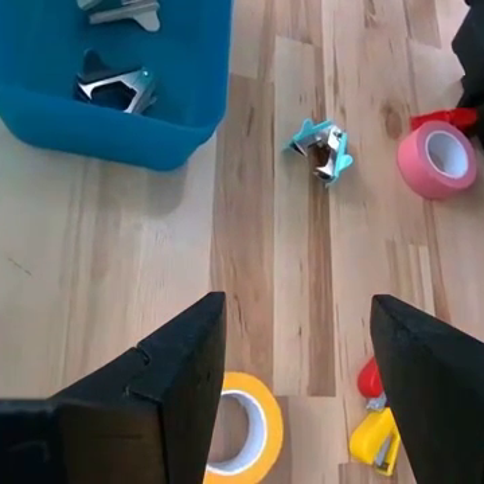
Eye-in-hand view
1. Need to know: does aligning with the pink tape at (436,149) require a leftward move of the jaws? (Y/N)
N
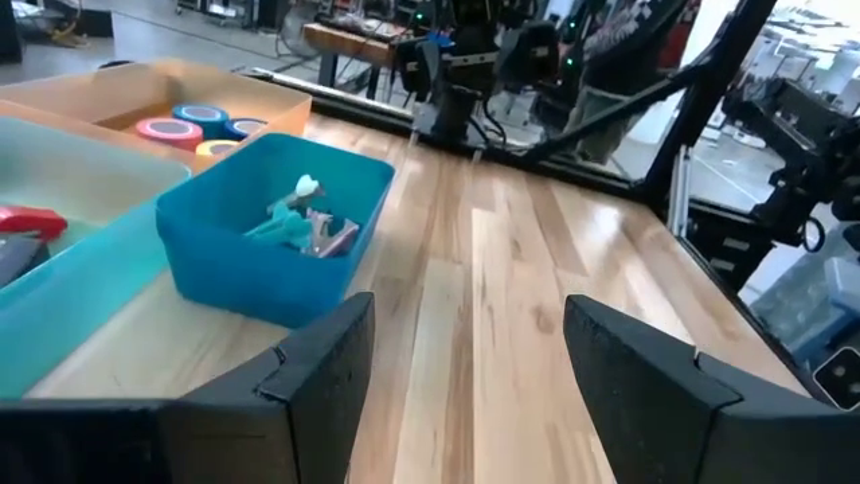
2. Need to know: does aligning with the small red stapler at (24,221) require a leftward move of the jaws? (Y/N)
Y
